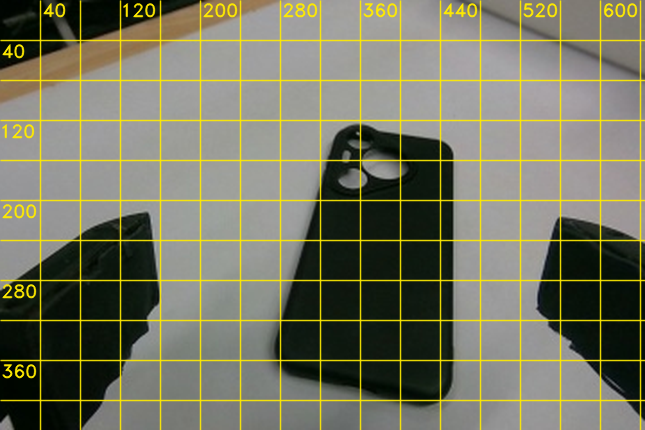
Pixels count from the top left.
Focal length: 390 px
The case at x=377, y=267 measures 75 mm across.
